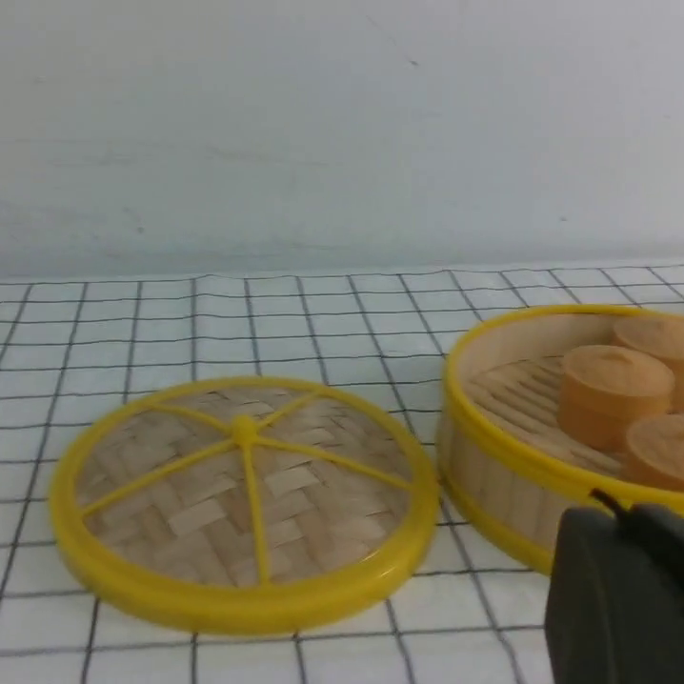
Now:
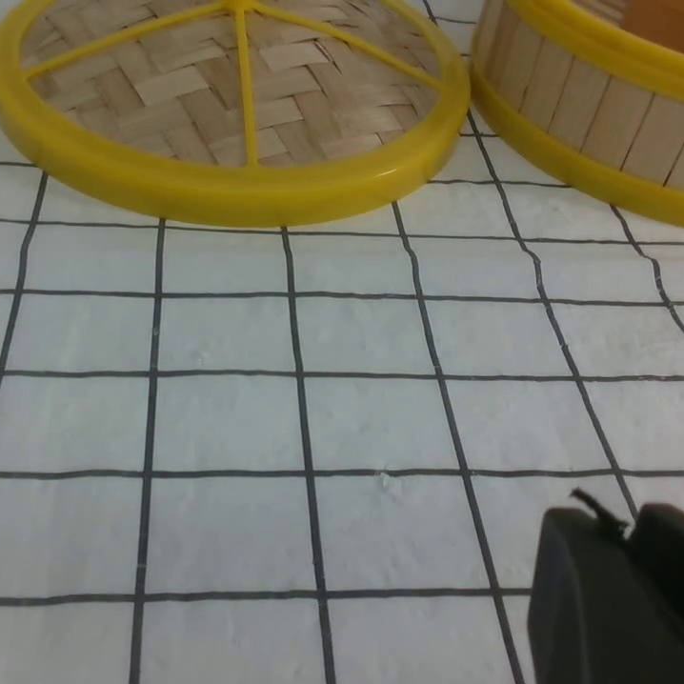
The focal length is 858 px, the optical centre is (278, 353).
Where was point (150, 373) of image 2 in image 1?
out of view
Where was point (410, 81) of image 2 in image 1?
[388, 487]
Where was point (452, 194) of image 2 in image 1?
[434, 586]
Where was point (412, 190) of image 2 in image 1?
[400, 585]
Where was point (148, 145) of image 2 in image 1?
[180, 571]
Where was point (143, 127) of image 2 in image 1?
[175, 555]
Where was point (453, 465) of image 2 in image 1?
out of view
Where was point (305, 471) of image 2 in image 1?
out of view
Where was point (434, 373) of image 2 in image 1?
out of view
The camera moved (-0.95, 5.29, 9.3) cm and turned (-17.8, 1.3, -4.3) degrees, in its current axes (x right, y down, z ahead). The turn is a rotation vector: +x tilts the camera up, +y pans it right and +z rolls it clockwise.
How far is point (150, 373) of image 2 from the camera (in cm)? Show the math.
Match in image 1: out of view, so can't triangulate
Estimated depth ≈ 28.1 cm
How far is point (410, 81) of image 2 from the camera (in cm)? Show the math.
Match in image 1: (388, 487)
Lens distortion: small
Without the rotation = (388, 487) rotated by (17.8, -1.3, 4.3) degrees = (368, 226)
Parallax in y = 226 − 81 = 145 px
Pixels from centre = 226 − 353 = -127 px
Depth = (focal length × move down − pixels from centre × move ahead) ÷ parallax = (858 × 5.29 − (-127) × 9.3) ÷ 145 = (4538.82 − (-1181.1)) ÷ 145 = 5719.92 ÷ 145 = 39.4 cm
